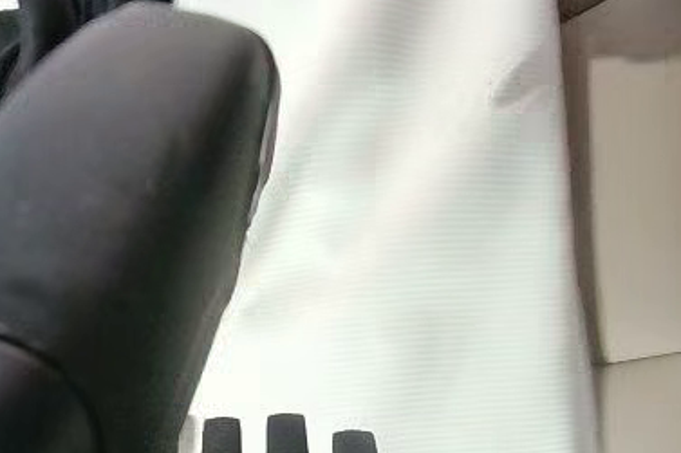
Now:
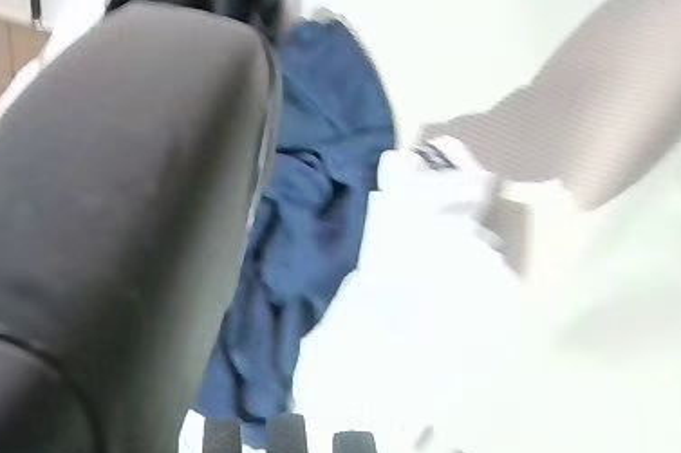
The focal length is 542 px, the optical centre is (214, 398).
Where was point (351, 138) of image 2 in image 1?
hidden
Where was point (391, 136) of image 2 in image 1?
hidden
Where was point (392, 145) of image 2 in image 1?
hidden
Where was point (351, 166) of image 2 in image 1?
hidden
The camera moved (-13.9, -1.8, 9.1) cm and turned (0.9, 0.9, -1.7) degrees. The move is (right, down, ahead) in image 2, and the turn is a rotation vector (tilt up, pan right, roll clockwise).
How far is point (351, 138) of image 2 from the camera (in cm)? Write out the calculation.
In image 1: hidden, so can't triangulate
Depth by eye ≈ 36.8 cm
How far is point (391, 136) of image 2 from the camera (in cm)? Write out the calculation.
In image 1: hidden, so can't triangulate
Depth by eye ≈ 37.3 cm
